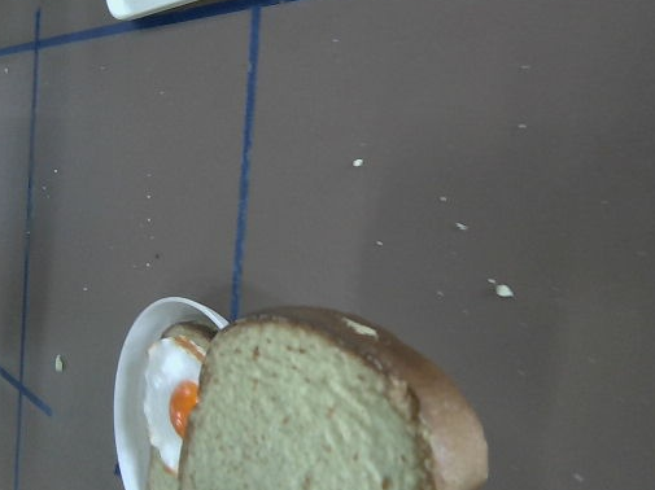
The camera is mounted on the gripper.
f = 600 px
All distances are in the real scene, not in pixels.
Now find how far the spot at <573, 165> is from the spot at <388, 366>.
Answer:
161 mm
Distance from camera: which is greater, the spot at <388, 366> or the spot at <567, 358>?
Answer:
The spot at <567, 358>
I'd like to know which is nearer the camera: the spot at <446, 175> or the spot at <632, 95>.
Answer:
The spot at <632, 95>
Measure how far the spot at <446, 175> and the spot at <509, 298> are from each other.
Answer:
70 mm
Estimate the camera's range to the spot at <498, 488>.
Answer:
287 mm
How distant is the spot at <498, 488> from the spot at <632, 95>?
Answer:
190 mm
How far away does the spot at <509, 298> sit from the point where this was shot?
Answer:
281 mm
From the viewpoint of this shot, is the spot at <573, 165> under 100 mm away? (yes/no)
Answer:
No
